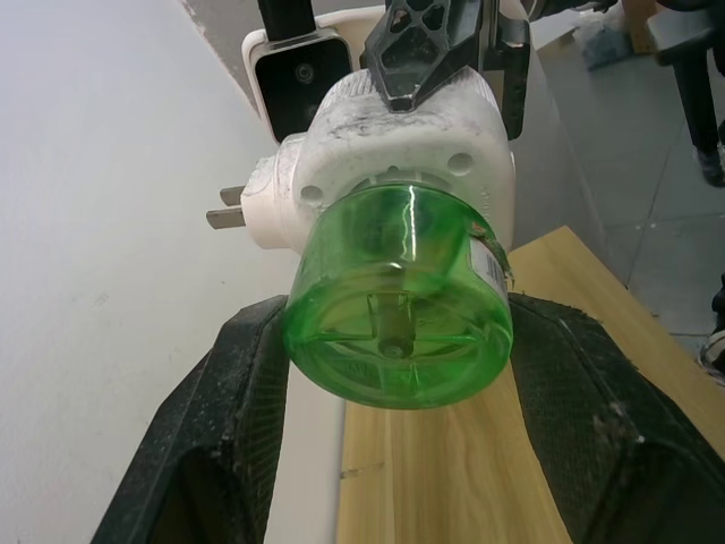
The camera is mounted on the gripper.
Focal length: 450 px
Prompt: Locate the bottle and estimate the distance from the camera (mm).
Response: (395, 297), 79 millimetres

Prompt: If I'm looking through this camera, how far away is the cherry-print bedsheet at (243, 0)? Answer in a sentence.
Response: There isn't a cherry-print bedsheet in this view.

